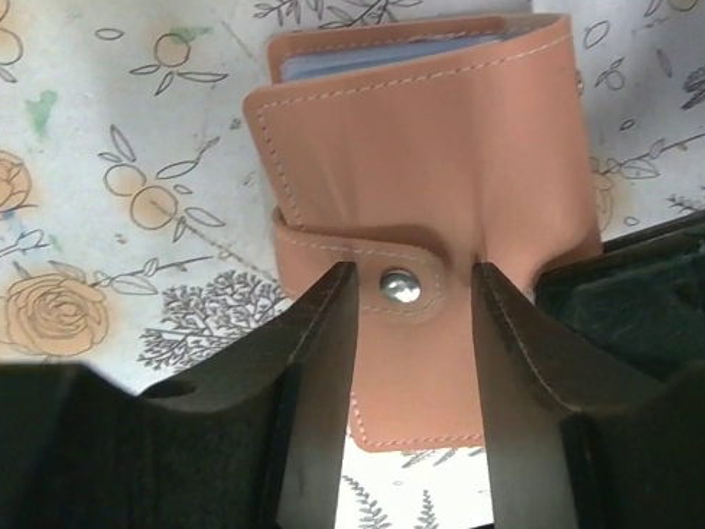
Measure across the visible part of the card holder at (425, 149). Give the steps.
Real size ≈ 11.2 cm
Edges: (400, 24), (463, 444)
Size in pixels = √((463 - 400)² + (444 - 24)²) = 425 px
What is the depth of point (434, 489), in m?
0.209
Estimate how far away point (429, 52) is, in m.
0.141
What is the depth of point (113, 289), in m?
0.170
